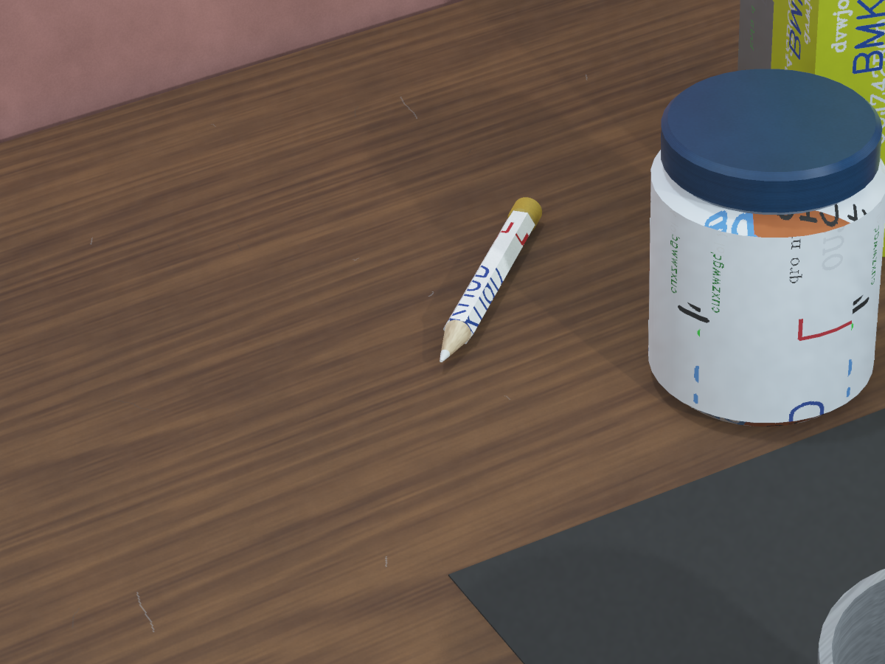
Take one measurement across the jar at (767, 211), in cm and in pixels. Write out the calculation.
Physical size: about 11.3 cm
Opposite edges: (764, 426), (769, 69)
Size in the image = sqrt((769 - 764)^2 + (426 - 69)^2) = 357 px
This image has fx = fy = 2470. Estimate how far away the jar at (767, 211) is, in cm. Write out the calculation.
Distance from the camera = focal length * physical size / size in the image = 2470 * 11.3 / 357 = 78.2 cm
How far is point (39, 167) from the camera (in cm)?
93.8
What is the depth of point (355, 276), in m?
0.868
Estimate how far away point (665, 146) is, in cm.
75.5
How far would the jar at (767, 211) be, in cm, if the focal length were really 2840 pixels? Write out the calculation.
Distance from the camera = focal length * physical size / size in the image = 2840 * 11.3 / 357 = 89.9 cm
